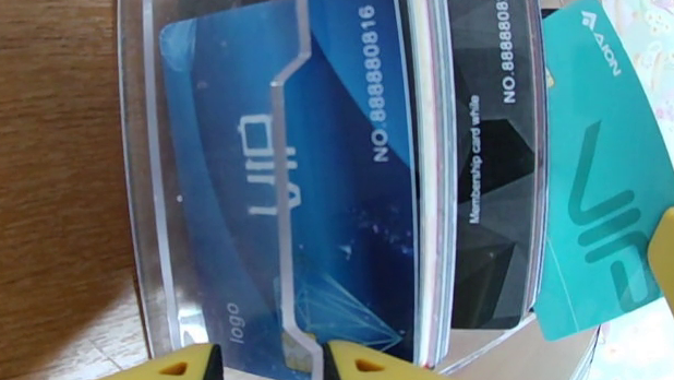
how far the teal card at <603, 165> from gripper fingers
Give it in mm.
~94 mm
